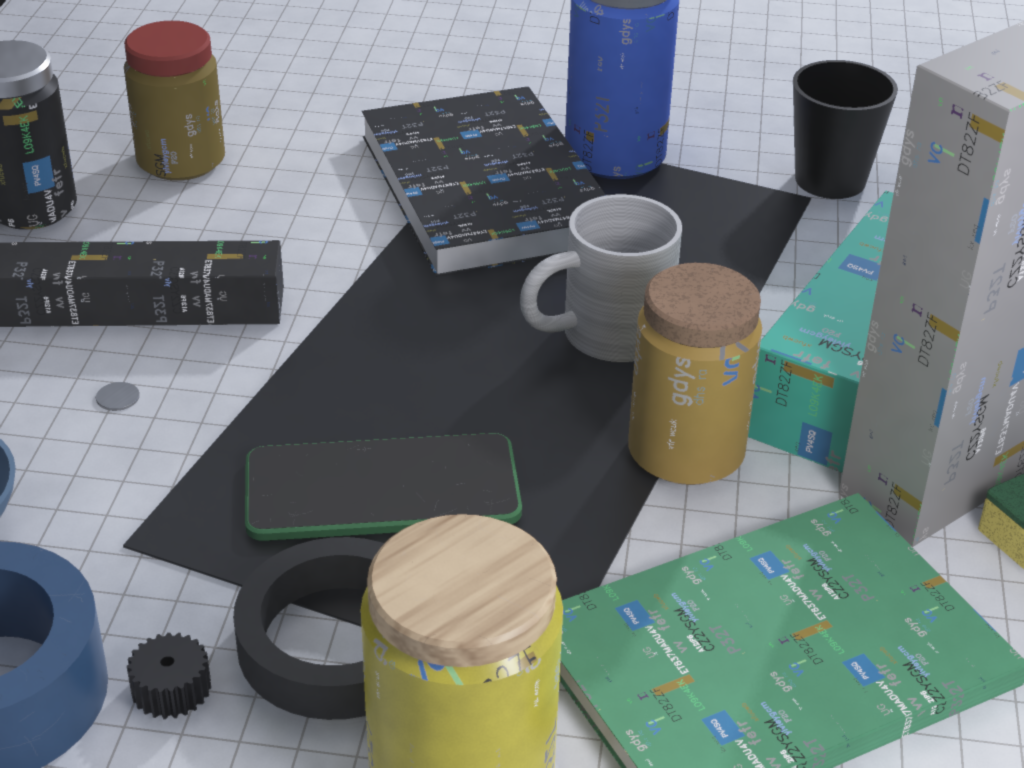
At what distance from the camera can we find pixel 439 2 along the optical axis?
144.8cm

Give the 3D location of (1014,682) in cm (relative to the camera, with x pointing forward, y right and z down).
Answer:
(85.0, 24.8, 14.7)

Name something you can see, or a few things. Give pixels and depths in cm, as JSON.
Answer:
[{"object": "jar", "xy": [174, 100], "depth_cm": 117.2}, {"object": "cup", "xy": [836, 132], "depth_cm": 117.3}]

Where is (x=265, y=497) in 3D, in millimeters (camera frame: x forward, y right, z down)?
(942, -135, 62)

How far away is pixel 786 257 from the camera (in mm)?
1155

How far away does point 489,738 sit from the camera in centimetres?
73.6

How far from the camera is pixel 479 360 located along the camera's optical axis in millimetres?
1056

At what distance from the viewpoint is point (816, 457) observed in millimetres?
986

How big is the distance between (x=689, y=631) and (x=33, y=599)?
0.325 meters

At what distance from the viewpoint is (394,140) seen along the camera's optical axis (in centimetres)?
122.0

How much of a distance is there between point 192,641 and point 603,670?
0.662 feet

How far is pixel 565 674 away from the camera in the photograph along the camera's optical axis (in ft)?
2.782

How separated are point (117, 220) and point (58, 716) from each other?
0.465 metres

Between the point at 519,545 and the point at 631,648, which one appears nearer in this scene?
the point at 519,545

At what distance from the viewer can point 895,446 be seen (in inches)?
35.97

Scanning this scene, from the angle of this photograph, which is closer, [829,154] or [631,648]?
[631,648]

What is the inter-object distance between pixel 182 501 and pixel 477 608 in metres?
0.287

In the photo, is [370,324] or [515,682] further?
[370,324]
